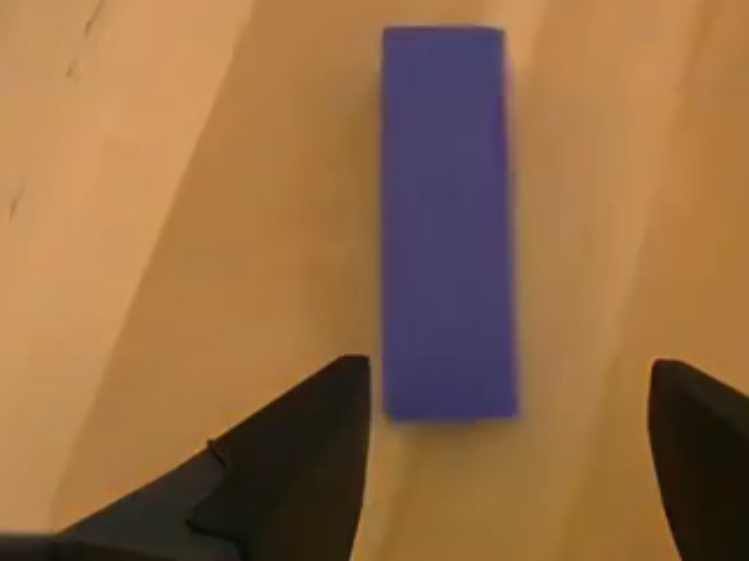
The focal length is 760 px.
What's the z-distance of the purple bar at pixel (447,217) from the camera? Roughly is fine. About 5 in.
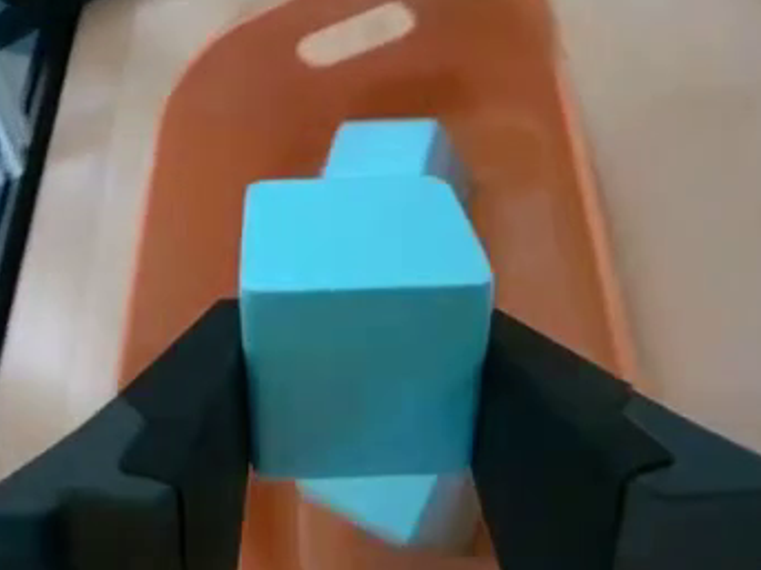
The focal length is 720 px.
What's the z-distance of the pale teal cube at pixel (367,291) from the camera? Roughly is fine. About 3 in.
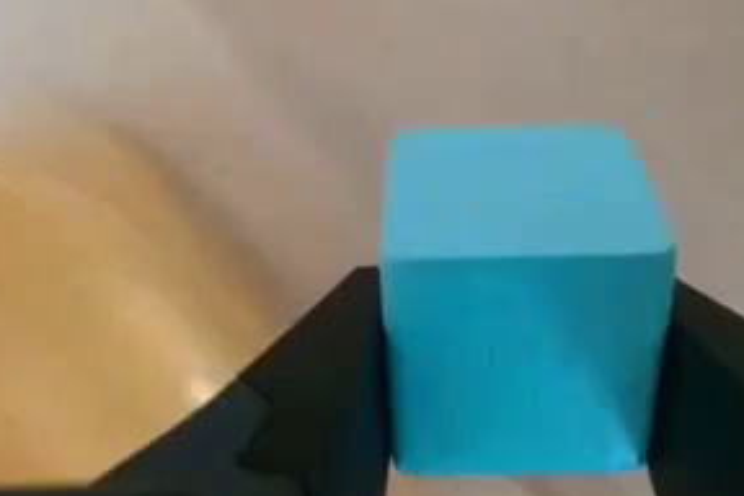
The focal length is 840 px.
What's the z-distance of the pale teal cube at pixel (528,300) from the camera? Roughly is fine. About 3 in.
